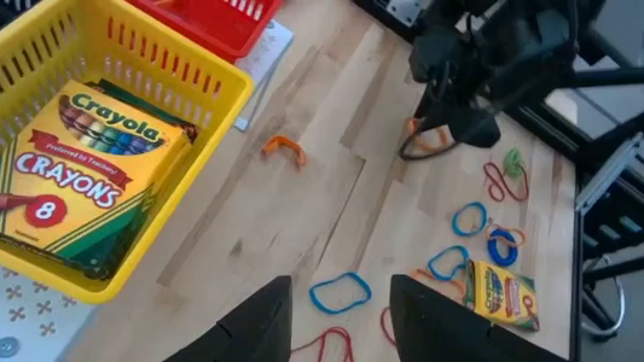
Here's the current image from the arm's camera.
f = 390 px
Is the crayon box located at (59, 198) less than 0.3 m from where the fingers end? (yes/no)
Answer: Yes
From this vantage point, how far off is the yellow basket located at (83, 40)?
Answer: ~0.232 m
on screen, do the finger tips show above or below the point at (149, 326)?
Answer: Above
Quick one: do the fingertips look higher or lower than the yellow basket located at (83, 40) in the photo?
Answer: Lower
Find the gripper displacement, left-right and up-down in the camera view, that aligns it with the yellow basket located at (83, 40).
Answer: Left: 0.145 m and up: 0.078 m
